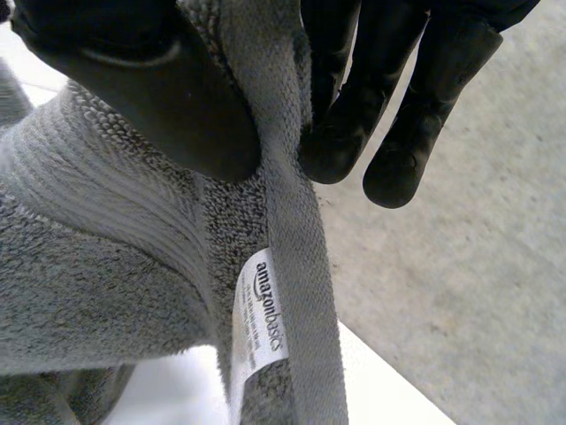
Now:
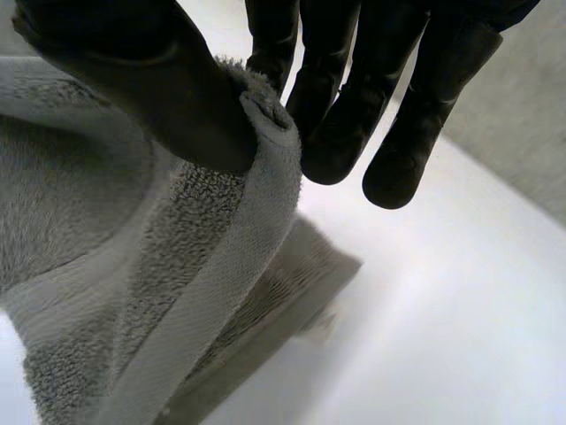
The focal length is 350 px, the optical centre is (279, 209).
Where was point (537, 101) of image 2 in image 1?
[407, 294]
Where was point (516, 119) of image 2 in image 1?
[392, 307]
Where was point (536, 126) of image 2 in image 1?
[409, 315]
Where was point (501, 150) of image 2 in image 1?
[384, 333]
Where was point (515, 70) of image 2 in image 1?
[388, 266]
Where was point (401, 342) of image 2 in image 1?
out of view
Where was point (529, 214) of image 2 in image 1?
[412, 401]
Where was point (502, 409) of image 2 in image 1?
out of view
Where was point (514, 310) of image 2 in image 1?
out of view
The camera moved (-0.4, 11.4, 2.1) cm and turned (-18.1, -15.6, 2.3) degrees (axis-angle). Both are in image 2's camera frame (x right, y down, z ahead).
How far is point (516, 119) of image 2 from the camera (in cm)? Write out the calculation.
In image 1: (392, 307)
Lens distortion: small
With the camera's turn undone = (392, 307) rotated by (18.1, 15.6, -2.3) degrees = (506, 192)
Shift in y = 192 - 119 = 73 px
Pixels from centre = 192 - 209 = -17 px
Depth = (focal length * move down - pixels from centre * move ahead) / shift = (350 * 11.4 - (-17) * 2.1) / 73 = (3990 - (-35.7)) / 73 = 4025.7 / 73 = 55.1 cm
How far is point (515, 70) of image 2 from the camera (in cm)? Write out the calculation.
In image 1: (388, 266)
Lens distortion: small
With the camera's turn undone = (388, 266) rotated by (18.1, 15.6, -2.3) degrees = (506, 147)
Shift in y = 147 - 70 = 77 px
Pixels from centre = 147 - 209 = -62 px
Depth = (focal length * move down - pixels from centre * move ahead) / shift = (350 * 11.4 - (-62) * 2.1) / 77 = (3990 - (-130.2)) / 77 = 4120.2 / 77 = 53.5 cm
